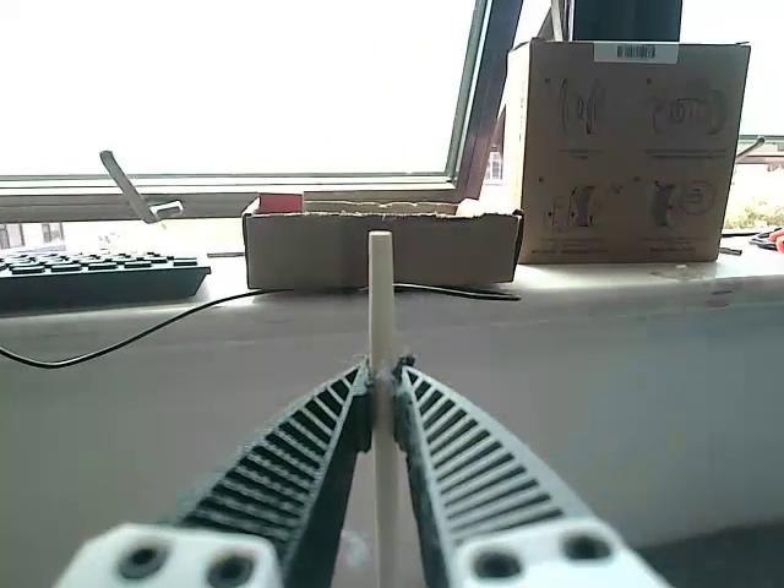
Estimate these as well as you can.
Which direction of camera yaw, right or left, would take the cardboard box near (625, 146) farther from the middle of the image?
Left
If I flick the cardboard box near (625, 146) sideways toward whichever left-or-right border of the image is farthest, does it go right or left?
Left
